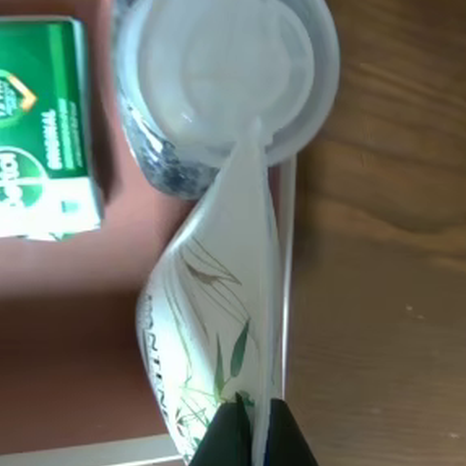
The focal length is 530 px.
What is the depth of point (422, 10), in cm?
25.9
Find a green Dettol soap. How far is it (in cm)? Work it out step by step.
Location: (13, 59)
Edge pixels: (7, 19), (31, 237)
Size in pixels = √((31 - 7)² + (237 - 19)²) = 219 px
True size ≈ 8.7 cm
Distance = focal length × true size / size in pixels = 530 × 8.7 / 219 = 21.1 cm
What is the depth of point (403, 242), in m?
0.302
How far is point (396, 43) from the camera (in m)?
0.262
